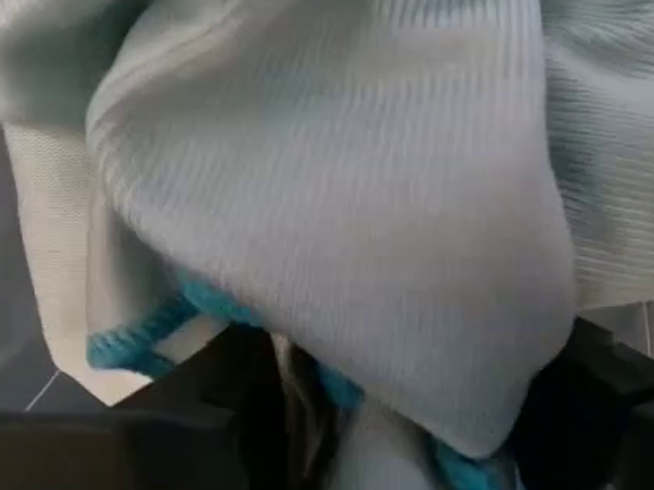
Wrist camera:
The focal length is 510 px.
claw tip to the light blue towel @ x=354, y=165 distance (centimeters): 5
